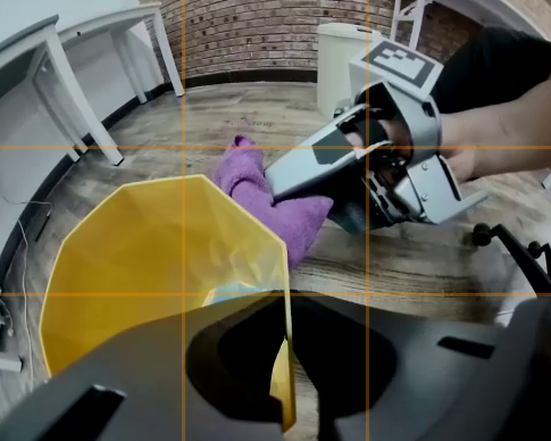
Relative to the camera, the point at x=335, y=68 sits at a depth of 0.53 metres.
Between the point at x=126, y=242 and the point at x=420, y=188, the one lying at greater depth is the point at x=126, y=242.
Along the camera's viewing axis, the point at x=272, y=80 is 1.07 metres out.
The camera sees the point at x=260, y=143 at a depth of 0.63 metres.
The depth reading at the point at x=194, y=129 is 0.75 metres.
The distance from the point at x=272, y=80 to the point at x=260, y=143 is 0.89 metres.
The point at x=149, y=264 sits 0.16 metres from the camera.
